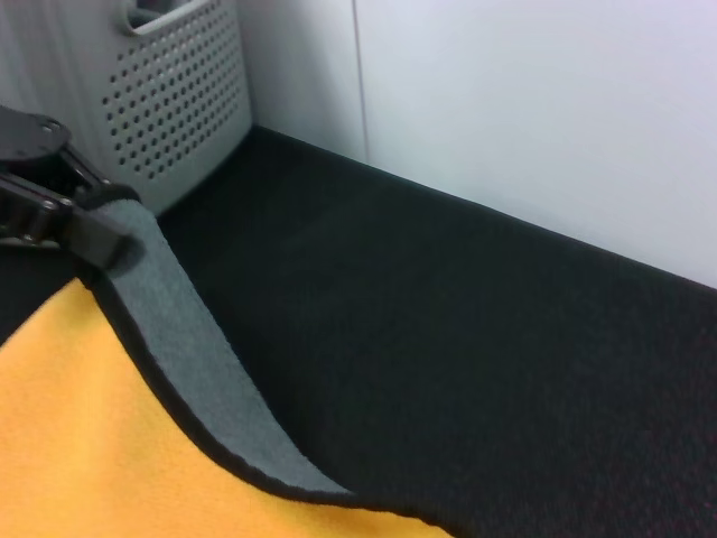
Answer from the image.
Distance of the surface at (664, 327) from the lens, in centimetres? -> The depth is 37.0 cm.
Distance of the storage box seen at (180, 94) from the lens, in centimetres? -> The depth is 48.6 cm.
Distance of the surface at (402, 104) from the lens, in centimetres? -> The depth is 57.0 cm.
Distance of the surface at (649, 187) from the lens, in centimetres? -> The depth is 46.0 cm.
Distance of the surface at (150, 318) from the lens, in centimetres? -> The depth is 31.8 cm.
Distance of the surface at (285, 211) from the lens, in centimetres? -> The depth is 50.0 cm.
